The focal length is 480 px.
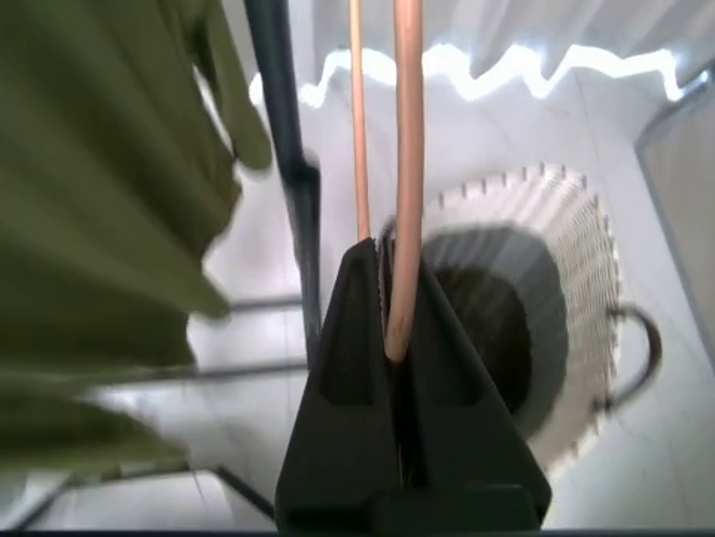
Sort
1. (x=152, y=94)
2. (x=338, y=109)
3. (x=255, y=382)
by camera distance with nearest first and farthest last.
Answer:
(x=152, y=94)
(x=255, y=382)
(x=338, y=109)

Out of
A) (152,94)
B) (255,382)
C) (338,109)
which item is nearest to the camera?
(152,94)

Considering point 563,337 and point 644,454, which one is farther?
point 644,454

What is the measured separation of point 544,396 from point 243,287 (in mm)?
659

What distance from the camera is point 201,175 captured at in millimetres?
505

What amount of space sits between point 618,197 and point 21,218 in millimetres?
1272

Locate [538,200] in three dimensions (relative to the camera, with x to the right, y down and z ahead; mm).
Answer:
(287, -108, 774)

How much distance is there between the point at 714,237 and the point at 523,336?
521mm

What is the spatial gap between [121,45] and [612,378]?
0.629m

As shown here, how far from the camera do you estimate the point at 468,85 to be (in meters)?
1.272

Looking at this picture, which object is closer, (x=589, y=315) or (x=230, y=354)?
(x=589, y=315)

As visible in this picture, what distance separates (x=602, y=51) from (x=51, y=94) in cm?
134.5

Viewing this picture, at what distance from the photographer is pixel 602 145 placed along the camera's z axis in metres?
1.258

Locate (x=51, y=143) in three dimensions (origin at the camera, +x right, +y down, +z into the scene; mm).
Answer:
(-201, -82, 306)

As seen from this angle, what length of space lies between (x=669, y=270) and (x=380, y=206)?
70.6 cm

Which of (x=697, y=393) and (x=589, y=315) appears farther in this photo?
(x=697, y=393)

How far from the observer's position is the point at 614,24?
115.7 centimetres

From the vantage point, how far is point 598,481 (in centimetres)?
101.1

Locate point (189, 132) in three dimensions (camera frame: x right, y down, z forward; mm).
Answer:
(-164, -133, 463)

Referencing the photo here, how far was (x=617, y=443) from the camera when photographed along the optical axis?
1036 millimetres

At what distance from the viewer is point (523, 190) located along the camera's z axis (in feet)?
2.461

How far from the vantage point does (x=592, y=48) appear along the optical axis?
1248 mm

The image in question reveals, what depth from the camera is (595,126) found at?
1.272 metres
